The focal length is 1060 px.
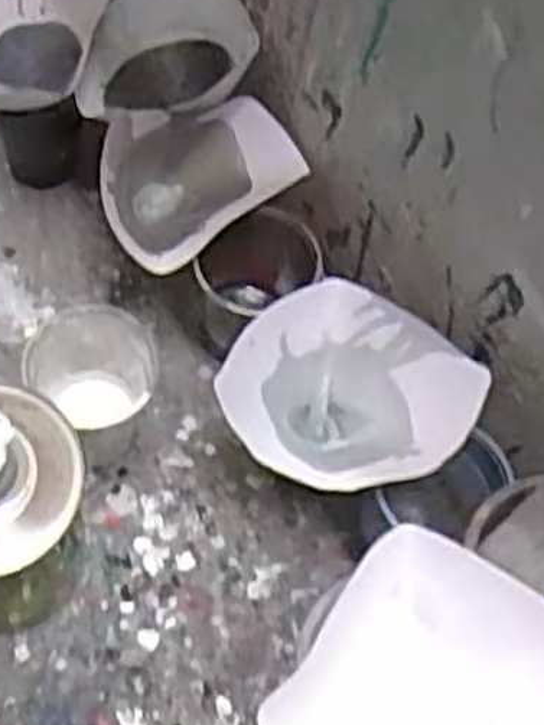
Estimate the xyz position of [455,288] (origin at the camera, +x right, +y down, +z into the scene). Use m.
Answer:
(0.094, -0.039, 0.565)

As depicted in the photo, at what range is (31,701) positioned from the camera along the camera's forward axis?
1.923 ft

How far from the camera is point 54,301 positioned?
68.7 cm

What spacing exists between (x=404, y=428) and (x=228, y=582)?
14.5 cm

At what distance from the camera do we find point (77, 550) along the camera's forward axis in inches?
24.62

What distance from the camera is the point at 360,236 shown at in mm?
633

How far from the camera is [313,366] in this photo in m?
0.59

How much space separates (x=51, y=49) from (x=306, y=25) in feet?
0.56

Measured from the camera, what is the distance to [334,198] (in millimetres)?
626

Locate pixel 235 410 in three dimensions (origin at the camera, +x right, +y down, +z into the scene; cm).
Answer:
(-1.8, 2.4, 52.5)

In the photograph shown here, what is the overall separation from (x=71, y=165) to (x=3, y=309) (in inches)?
4.20

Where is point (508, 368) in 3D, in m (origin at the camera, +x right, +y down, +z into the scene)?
(0.116, 0.003, 0.545)

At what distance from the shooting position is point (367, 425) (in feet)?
1.93

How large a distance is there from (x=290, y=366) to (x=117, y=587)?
0.552 feet

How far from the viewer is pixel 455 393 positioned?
54.1 cm

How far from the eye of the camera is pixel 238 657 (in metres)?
0.61
